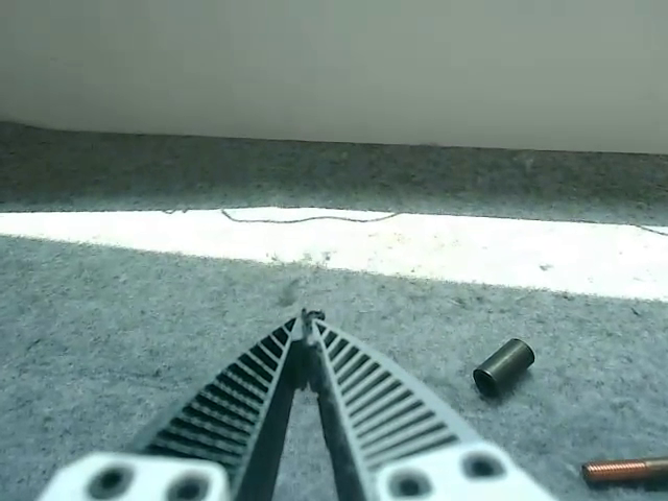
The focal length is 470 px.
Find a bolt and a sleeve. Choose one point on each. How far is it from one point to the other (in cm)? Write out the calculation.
Bolt: pixel (626, 471), depth: about 22.8 cm
Sleeve: pixel (503, 365), depth: about 26.4 cm
Gap across the image: about 6.3 cm
Depth gap = 26.4 - 22.8 = 3.6 cm
Total distance = sqrt(gap across the image^2 + depth gap^2) = sqrt(6.3^2 + 3.6^2) = 7.3 cm
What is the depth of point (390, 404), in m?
0.095
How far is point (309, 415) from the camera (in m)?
0.259
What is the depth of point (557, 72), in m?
0.427
